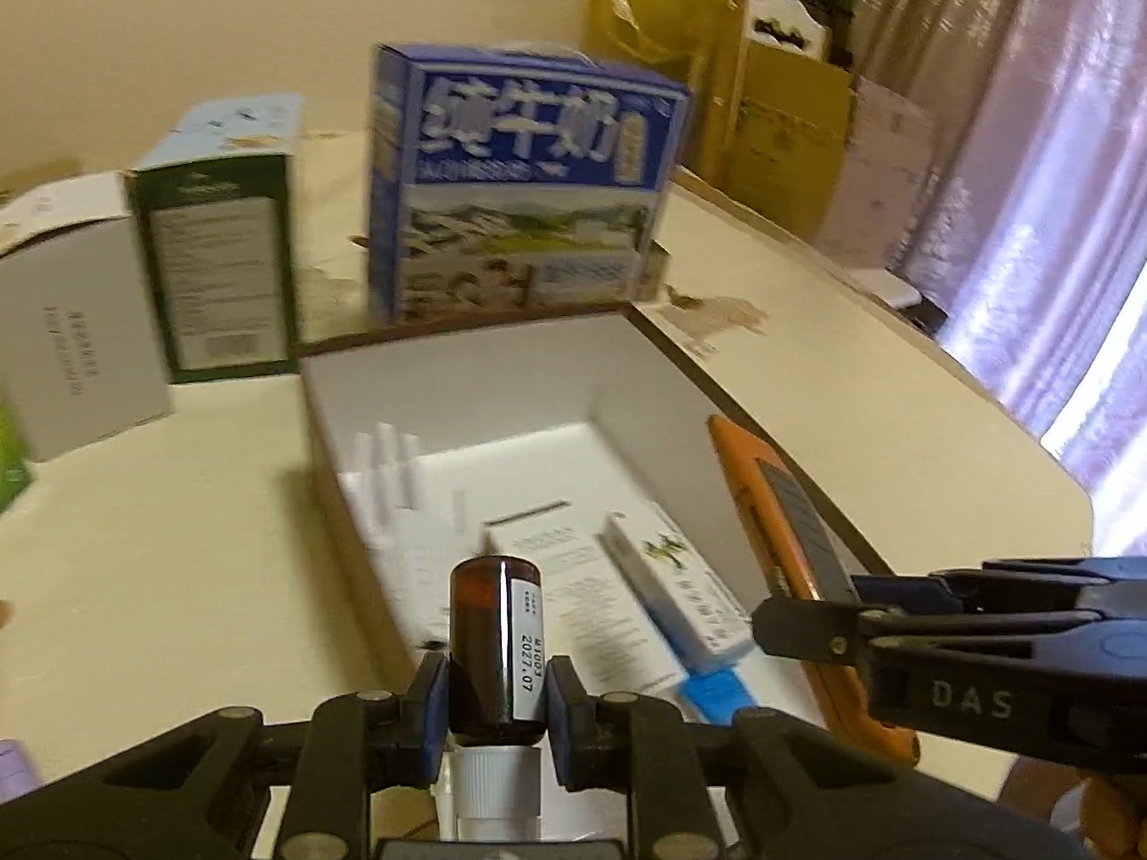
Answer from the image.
Could you tell me whether the brown bottle near column 497, row 593 would fit into a gap 1cm wide?

No

